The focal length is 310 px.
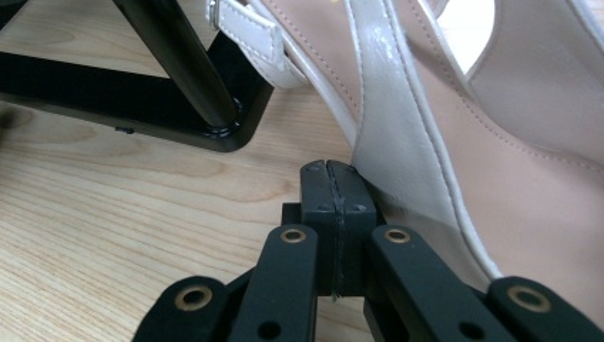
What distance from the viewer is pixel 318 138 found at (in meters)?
0.143

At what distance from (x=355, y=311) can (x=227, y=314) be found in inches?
2.60

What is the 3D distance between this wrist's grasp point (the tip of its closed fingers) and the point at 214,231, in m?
0.054

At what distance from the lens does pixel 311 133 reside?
0.144 meters

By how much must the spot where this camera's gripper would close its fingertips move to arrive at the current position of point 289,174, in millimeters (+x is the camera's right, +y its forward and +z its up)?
(-14, 25, 5)

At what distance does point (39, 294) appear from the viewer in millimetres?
134

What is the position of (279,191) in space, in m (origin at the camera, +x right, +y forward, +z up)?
(-0.009, 0.134, -0.009)

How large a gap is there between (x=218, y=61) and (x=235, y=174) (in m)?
0.060

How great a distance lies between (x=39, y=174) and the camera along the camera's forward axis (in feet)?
0.537

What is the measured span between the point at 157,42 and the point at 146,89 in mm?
71

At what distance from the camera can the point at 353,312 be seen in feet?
0.358

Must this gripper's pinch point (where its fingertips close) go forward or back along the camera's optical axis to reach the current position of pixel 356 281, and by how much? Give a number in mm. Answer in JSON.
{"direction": "back", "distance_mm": 32}

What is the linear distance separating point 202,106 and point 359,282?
0.090 meters

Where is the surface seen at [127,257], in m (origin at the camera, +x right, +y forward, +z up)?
(-0.076, 0.134, -0.038)

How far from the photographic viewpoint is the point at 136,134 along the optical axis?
164mm

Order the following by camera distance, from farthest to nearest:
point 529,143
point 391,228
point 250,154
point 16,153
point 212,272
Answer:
1. point 16,153
2. point 250,154
3. point 212,272
4. point 529,143
5. point 391,228

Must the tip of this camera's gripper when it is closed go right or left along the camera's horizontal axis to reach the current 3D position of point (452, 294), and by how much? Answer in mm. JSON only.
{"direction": "right", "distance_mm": 18}

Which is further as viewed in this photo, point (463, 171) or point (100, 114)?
point (100, 114)

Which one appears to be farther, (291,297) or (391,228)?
(391,228)

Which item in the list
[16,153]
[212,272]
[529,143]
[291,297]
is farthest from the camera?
[16,153]

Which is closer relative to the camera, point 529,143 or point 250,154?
point 529,143

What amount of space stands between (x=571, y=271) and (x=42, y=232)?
20.8 centimetres

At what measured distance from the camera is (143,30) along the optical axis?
9.3 centimetres

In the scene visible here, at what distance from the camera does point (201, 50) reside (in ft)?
0.357

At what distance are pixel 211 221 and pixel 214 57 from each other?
0.084 metres

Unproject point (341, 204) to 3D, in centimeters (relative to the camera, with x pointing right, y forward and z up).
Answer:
(1.0, 8.1, -0.9)

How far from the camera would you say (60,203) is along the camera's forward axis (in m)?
0.153
